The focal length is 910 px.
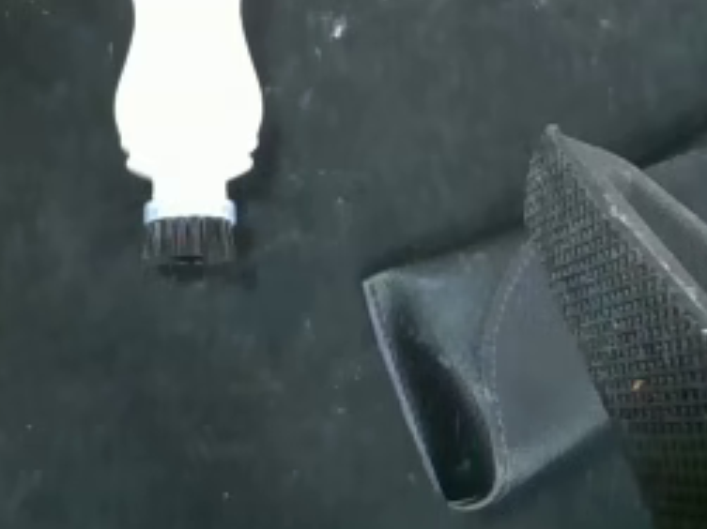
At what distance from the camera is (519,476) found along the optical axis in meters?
0.262

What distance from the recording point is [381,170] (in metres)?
0.307

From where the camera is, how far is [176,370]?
0.898 feet

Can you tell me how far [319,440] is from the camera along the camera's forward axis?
284 millimetres

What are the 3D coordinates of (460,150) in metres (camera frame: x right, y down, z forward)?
(0.033, -0.038, 0.317)

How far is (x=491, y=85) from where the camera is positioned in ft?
1.067

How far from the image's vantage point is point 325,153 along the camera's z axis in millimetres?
302

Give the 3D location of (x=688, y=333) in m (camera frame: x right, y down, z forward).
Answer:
(0.030, 0.006, 0.096)

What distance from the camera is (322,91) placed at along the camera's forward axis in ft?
1.004

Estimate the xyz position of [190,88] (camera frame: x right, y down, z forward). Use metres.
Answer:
(-0.047, -0.051, 0.261)

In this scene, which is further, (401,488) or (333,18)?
(333,18)

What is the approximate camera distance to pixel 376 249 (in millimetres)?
301

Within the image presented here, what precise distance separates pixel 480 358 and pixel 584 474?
6.2 centimetres

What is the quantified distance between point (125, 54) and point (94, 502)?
14.1 cm

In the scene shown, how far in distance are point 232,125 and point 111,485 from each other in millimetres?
111

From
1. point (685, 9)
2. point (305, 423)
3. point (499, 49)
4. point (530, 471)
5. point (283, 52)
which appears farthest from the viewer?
point (685, 9)

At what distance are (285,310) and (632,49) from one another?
15.6 cm

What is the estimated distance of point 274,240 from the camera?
0.955ft

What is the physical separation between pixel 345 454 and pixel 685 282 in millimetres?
199

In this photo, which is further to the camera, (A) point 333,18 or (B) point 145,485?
(A) point 333,18

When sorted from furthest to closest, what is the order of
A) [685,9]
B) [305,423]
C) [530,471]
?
[685,9] > [305,423] > [530,471]

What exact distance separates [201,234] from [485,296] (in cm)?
8.5

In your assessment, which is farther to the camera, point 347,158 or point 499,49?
point 499,49
